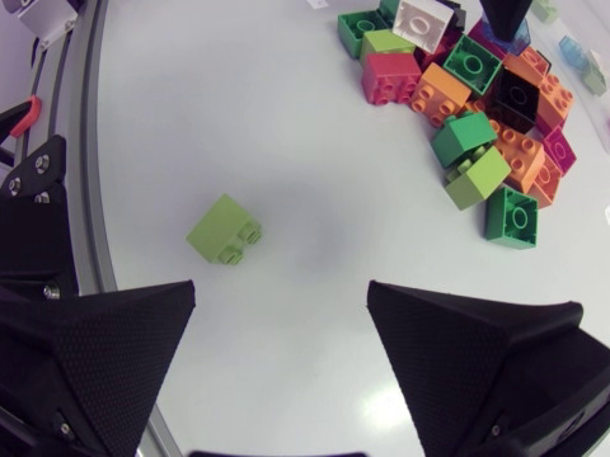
point (365, 142) range from camera - 17.6 centimetres
point (517, 161) camera distance - 13.8 centimetres
Euclidean distance point (111, 80) to point (337, 135) - 21.2 centimetres
sensor-to-point (324, 14) distance - 19.6 centimetres
point (308, 152) distance from viewpoint - 17.6 centimetres
lens-to-point (111, 80) distance - 19.5 centimetres
camera depth of point (88, 85) - 17.9 centimetres
